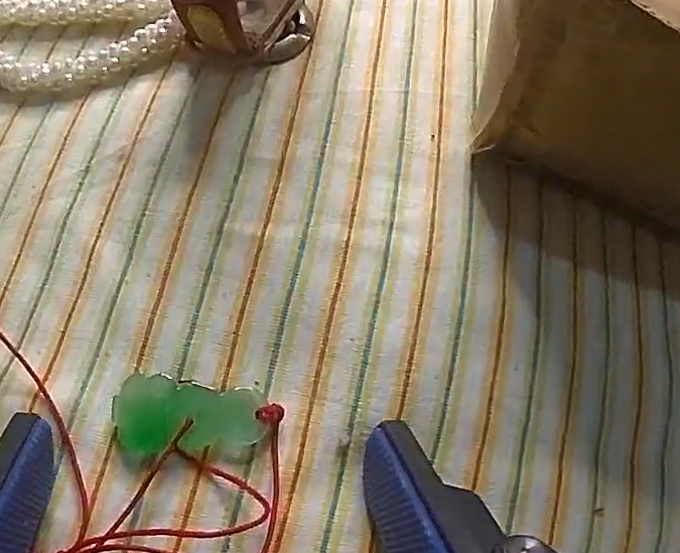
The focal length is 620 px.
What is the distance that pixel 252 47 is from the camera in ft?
0.501

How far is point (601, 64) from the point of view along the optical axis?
10.5 centimetres

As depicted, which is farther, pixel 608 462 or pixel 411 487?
pixel 608 462

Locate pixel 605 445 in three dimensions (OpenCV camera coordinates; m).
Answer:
(0.062, 0.037, 0.128)

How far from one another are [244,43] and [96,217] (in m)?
0.057

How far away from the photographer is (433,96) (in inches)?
6.32

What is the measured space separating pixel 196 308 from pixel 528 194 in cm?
8.6

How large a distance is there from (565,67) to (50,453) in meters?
0.124

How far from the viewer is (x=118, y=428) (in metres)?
0.118

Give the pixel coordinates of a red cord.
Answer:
[155, 529]

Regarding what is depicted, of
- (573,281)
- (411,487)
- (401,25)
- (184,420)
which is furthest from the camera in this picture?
(401,25)

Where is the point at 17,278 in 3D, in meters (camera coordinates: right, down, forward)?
(-0.074, 0.001, 0.129)

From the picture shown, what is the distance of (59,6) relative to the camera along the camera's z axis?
0.157m

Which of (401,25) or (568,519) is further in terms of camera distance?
(401,25)

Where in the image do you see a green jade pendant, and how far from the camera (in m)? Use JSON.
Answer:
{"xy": [182, 408], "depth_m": 0.121}

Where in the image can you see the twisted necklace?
(35, 26)

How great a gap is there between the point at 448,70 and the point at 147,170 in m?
0.087

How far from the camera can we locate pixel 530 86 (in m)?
0.119

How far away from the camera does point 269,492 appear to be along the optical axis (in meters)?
0.118

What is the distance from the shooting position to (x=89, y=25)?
0.162 metres
